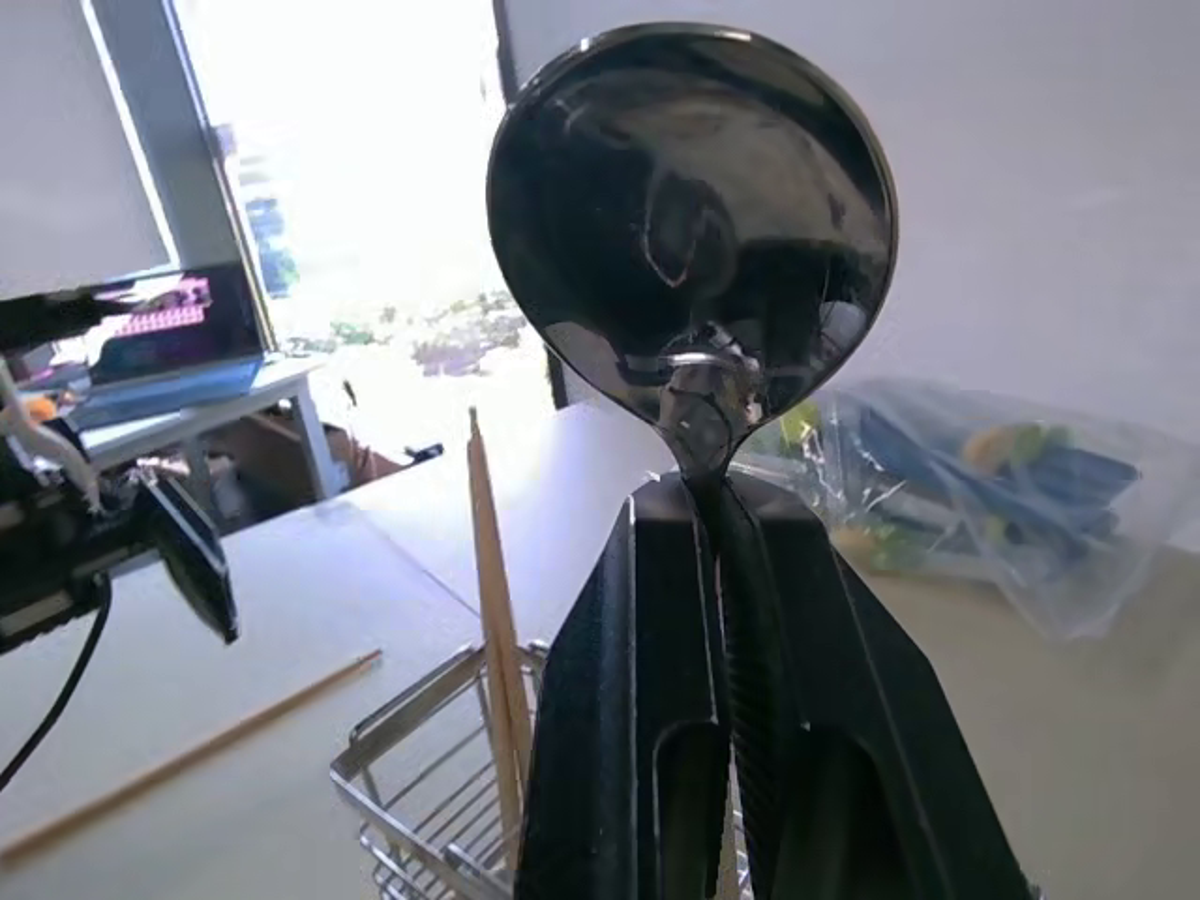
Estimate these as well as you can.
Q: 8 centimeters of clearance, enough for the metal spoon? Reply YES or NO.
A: YES
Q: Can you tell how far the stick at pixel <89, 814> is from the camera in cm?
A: 44.3
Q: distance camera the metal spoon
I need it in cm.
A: 10.1
